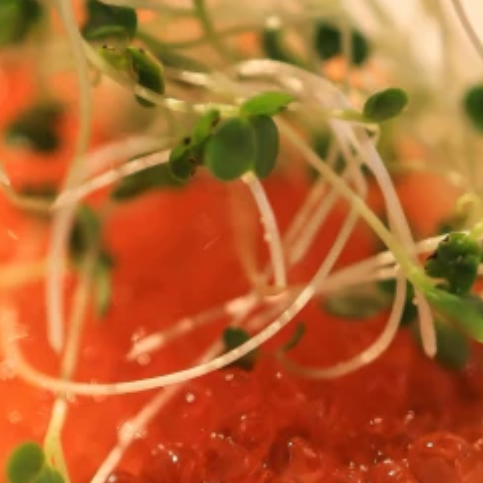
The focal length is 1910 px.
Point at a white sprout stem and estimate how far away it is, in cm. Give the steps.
Position in the image: (184, 373)
Endpoints: (35, 385), (333, 268)
Size in pixels = √((333 - 35)² + (385 - 268)²) = 320 px
Physical size ≈ 2.3 cm
Depth = focal length × physical size / size in pixels = 1910 × 2.3 / 320 = 13.7 cm
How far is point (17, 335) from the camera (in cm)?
14.9
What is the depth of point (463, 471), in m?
0.131
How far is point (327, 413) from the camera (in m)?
0.136
